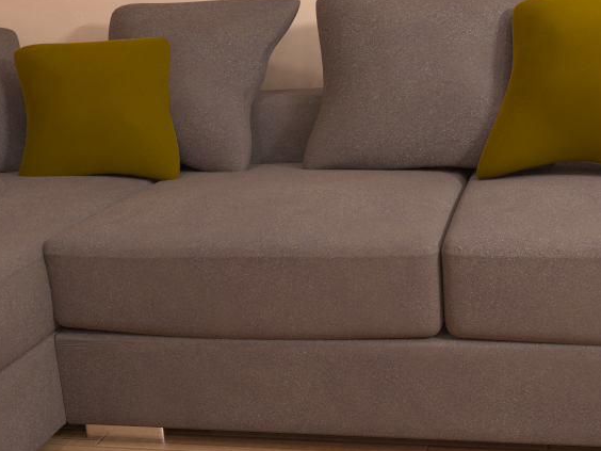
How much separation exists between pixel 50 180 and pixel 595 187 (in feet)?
5.42

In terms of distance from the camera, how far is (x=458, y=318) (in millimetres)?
2146

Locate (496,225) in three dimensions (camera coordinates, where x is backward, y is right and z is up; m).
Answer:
(-2.16, 0.45, 0.00)

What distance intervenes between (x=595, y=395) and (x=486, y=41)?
1.13m

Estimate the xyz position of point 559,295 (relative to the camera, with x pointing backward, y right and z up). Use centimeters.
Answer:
(-206, 57, -15)

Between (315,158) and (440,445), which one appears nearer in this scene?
(440,445)

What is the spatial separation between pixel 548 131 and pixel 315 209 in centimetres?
67

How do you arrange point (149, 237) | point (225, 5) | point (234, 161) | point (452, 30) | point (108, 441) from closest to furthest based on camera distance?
1. point (149, 237)
2. point (108, 441)
3. point (452, 30)
4. point (234, 161)
5. point (225, 5)

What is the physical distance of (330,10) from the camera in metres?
2.98

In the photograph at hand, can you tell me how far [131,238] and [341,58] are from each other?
97 cm

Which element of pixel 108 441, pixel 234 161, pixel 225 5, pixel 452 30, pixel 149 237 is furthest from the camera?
pixel 225 5

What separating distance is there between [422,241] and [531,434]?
0.52m

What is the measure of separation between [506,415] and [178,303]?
822mm

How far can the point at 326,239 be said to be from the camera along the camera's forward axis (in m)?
2.19

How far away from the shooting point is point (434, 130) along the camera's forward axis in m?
2.75

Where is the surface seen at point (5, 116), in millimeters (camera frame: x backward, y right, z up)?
(-3276, -1013, 374)

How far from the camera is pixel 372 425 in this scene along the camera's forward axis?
227 cm

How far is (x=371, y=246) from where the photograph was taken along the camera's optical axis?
215cm

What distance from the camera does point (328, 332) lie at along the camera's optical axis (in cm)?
223

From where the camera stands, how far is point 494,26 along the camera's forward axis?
2.77m

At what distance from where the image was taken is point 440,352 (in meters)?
2.18

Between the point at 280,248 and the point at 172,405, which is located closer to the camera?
the point at 280,248

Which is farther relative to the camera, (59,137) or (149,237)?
(59,137)
